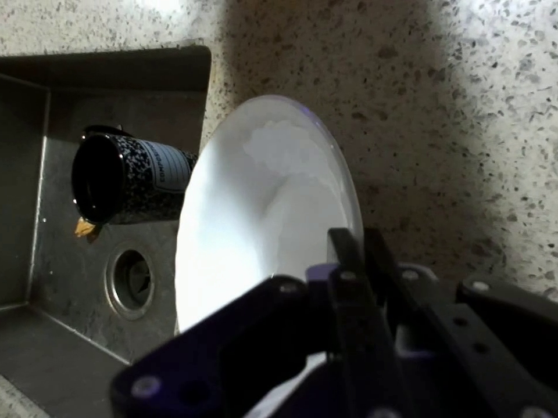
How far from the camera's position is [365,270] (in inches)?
5.78

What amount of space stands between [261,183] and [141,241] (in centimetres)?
40.6

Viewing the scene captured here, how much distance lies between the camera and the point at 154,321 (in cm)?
57.1

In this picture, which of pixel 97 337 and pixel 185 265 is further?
pixel 97 337

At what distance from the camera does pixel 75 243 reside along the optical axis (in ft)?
2.23

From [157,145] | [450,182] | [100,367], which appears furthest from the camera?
[100,367]

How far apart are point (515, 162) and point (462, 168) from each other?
2.4 cm

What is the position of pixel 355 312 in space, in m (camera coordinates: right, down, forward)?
(0.018, 0.025, 0.102)

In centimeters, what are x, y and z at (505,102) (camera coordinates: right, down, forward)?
(11.2, -5.3, 21.2)

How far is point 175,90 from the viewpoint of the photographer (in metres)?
0.54

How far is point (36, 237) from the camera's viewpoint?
0.74 metres

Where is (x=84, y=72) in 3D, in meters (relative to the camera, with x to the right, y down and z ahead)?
(-0.239, -0.168, 0.523)

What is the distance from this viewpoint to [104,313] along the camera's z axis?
635 mm

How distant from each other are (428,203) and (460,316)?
0.14 metres

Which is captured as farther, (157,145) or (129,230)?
(129,230)

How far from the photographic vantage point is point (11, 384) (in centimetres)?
51.4

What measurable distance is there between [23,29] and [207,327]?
1.690 ft

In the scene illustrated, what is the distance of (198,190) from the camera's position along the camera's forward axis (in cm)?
25.0

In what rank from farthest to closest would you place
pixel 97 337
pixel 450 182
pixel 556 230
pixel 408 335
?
1. pixel 97 337
2. pixel 450 182
3. pixel 556 230
4. pixel 408 335

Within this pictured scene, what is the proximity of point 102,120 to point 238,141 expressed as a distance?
480 millimetres

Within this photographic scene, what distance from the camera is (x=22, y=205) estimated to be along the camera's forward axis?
71.8 cm

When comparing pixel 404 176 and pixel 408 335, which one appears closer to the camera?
pixel 408 335

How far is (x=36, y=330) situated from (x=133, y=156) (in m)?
0.45
